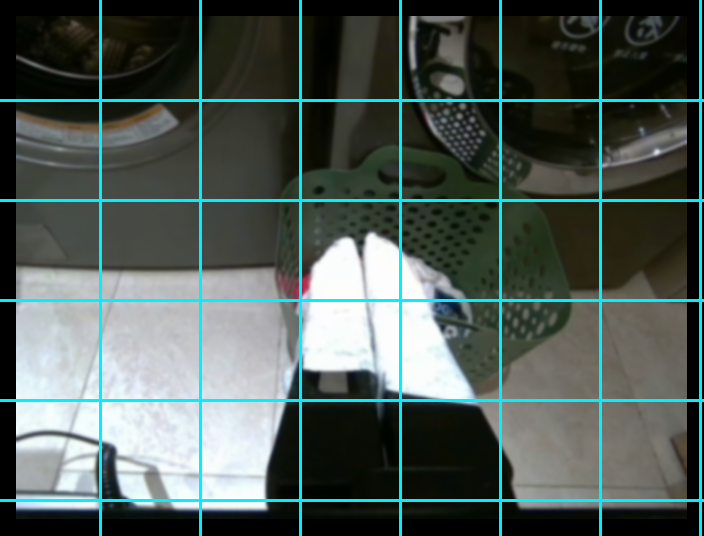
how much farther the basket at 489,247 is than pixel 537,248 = 10.7 cm.
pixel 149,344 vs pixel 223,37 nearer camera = Pixel 223,37.
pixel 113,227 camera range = 79.6 cm.
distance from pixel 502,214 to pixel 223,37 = 48.9 cm.
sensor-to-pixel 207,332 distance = 85.5 cm.
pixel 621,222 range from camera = 81.7 cm.
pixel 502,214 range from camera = 74.8 cm.
